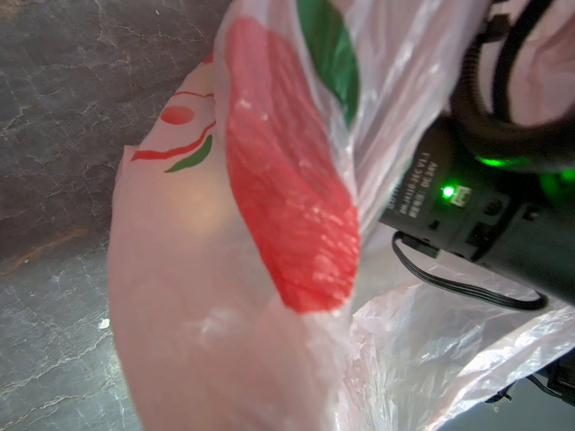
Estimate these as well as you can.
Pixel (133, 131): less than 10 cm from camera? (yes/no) no
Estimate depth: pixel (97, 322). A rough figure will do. 19 cm
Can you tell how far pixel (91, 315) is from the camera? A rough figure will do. 19 cm
